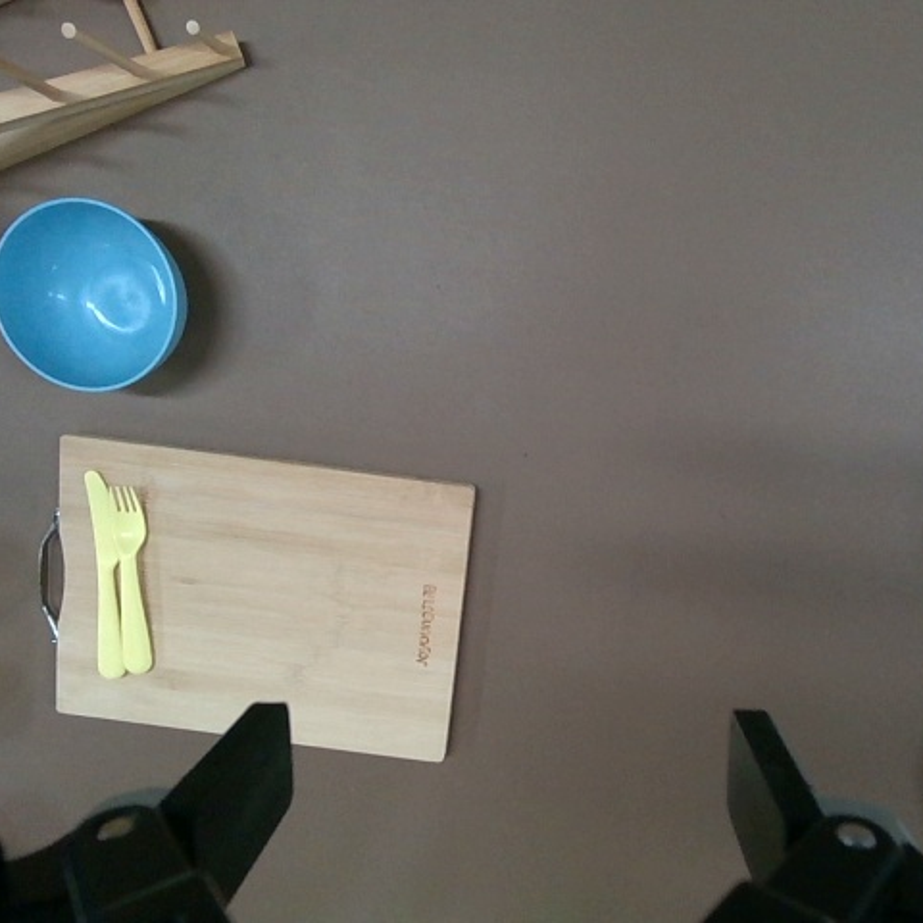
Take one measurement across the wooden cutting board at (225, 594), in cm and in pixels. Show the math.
True size ≈ 32.2 cm
Edges: (65, 575), (458, 623)
Size in the image = √((458 − 65)² + (623 − 575)²) = 396 px
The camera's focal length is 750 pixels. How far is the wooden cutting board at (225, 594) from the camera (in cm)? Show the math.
Distance from the camera = focal length × true size / size in the image = 750 × 32.2 / 396 = 61.0 cm
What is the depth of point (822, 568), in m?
0.612
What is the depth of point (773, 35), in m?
0.545
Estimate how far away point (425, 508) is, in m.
0.589
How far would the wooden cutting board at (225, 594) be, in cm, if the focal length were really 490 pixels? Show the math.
Distance from the camera = focal length × true size / size in the image = 490 × 32.2 / 396 = 39.8 cm
